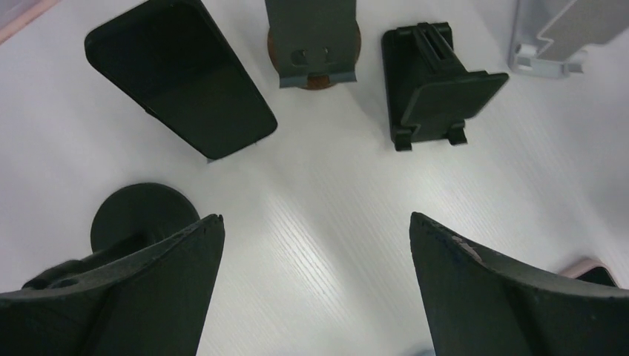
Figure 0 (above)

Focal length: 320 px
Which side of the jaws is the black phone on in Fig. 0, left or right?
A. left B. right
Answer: A
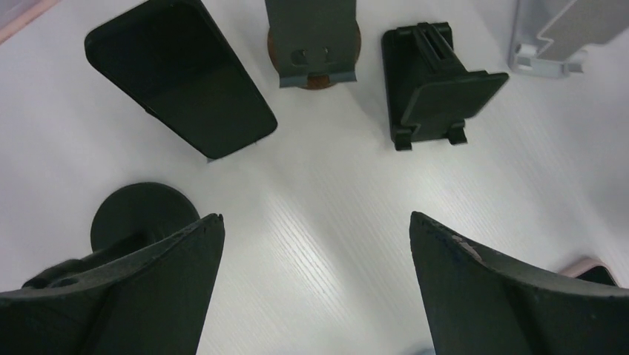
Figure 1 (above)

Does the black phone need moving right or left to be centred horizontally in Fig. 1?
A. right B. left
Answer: A
